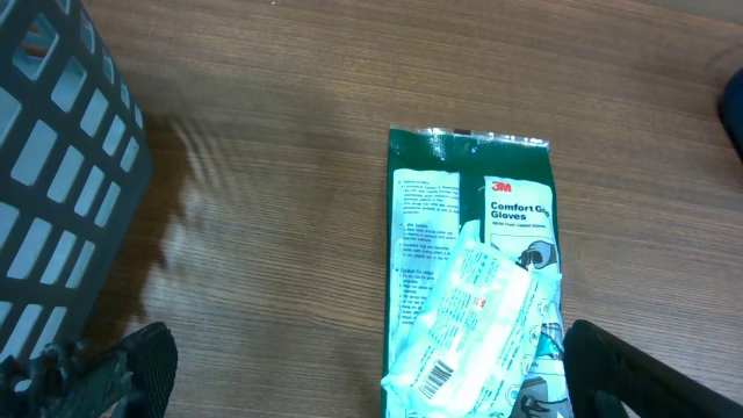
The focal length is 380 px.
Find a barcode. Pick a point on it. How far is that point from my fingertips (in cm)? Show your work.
Where the fingertips would meet: pixel (369, 343), depth: about 9.5 cm
Barcode: pixel (439, 373), depth: about 22.4 cm
Ahead = object depth - fingertip depth = 22.4 - 9.5 = 12.9 cm
Right of the fingertips: about 4.0 cm
Down from the fingertips: about 6.4 cm
Total distance = sqrt(ahead^2 + right^2 + down^2) = sqrt(12.9^2 + 4.0^2 + 6.4^2) = 14.9 cm
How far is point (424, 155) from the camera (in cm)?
30.5
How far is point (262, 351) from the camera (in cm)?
25.0
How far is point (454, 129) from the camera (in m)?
0.323
